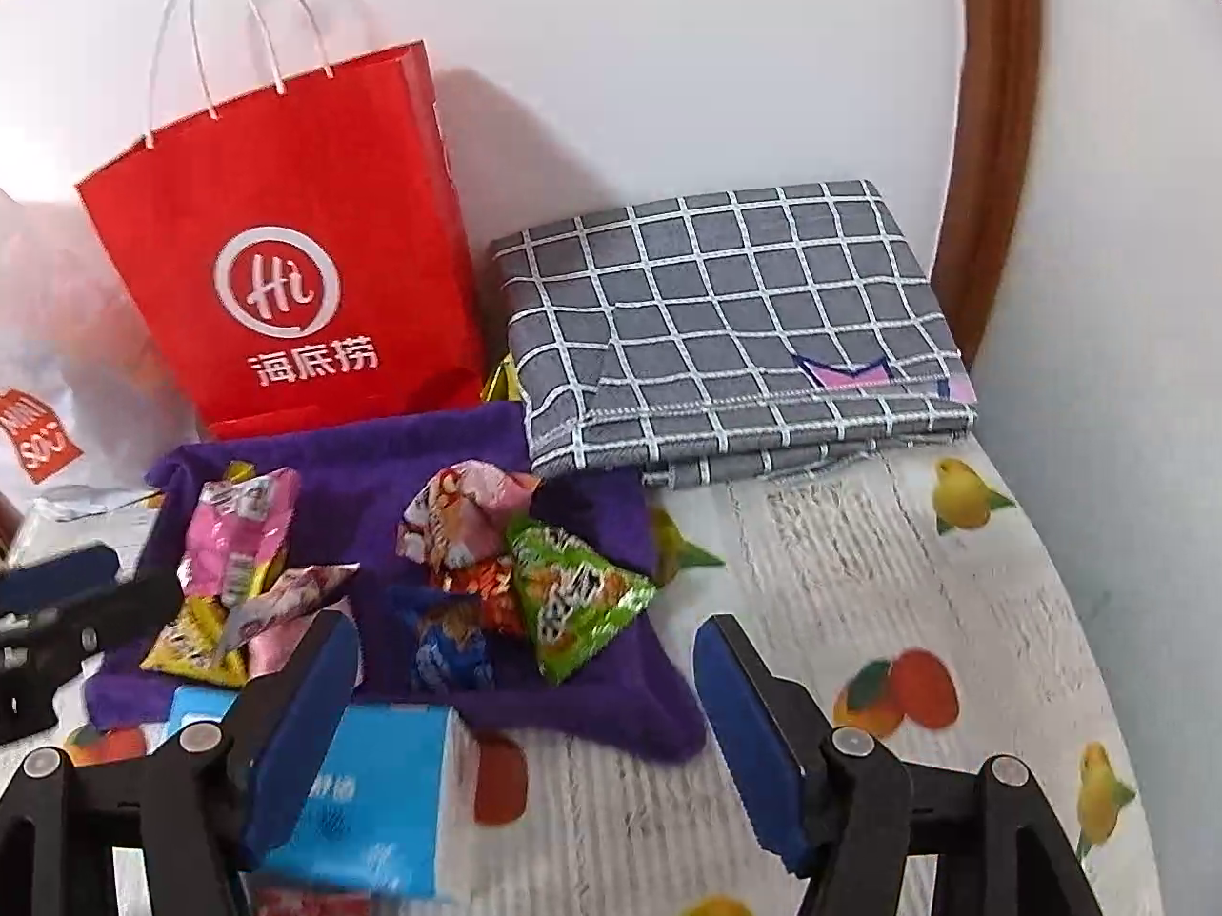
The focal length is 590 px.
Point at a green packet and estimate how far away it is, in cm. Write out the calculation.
Position in the image: (578, 597)
Opposite edges: (534, 643), (590, 547)
Span in pixels = √((590 - 534)² + (643 - 547)²) = 111 px
Actual span ≈ 5.6 cm
Depth = focal length × actual span / span in pixels = 590 × 5.6 / 111 = 29.8 cm
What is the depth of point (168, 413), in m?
0.41
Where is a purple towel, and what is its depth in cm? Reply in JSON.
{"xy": [361, 472], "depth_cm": 41.9}
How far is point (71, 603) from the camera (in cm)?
12.6
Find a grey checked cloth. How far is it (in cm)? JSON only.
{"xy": [763, 330], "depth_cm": 39.1}
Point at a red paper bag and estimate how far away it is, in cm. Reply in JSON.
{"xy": [282, 236], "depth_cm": 30.8}
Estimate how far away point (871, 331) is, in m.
0.38
